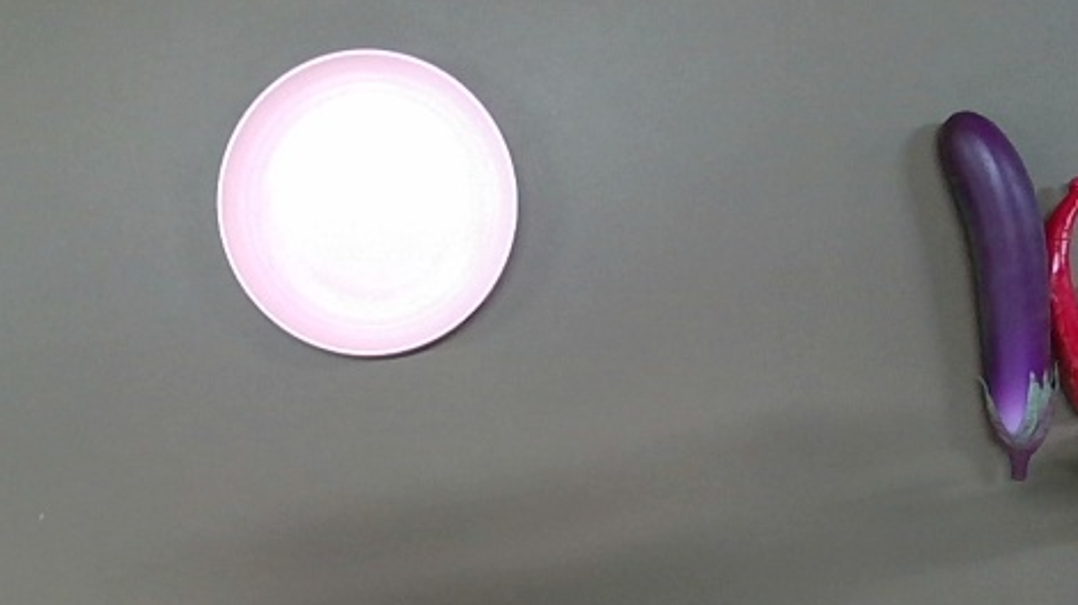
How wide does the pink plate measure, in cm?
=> ~19.6 centimetres.
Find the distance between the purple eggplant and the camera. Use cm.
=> ~55.4 centimetres.
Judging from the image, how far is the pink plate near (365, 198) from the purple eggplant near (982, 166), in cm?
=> ~39.3 centimetres.
